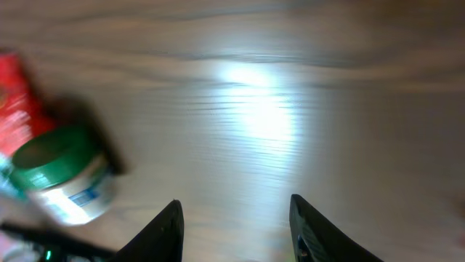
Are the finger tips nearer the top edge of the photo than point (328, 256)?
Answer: Yes.
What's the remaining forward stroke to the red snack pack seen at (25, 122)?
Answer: 13.7 cm.
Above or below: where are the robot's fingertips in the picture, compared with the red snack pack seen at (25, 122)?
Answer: Below.
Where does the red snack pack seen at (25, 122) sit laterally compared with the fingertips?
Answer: Left by 20.1 cm.
